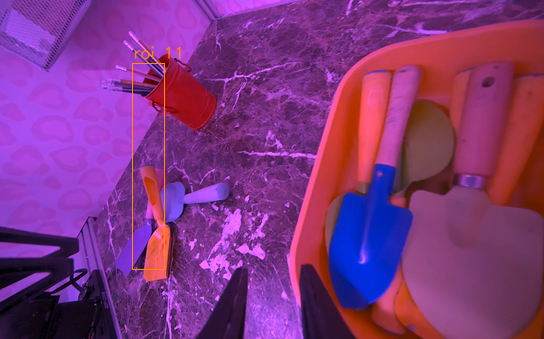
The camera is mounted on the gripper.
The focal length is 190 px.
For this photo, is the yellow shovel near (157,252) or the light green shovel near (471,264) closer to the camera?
the light green shovel
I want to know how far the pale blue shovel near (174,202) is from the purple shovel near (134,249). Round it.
around 0.12 m
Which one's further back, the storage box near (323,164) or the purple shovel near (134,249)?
the purple shovel
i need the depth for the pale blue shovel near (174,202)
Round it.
around 0.38 m
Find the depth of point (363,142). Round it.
around 0.19 m
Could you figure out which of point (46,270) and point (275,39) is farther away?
point (275,39)
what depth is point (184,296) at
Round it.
around 0.30 m
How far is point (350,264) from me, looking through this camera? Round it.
around 0.17 m
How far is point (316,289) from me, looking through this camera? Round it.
around 0.08 m
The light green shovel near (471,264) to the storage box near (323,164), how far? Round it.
around 0.12 m
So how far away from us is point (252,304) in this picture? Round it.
around 0.24 m
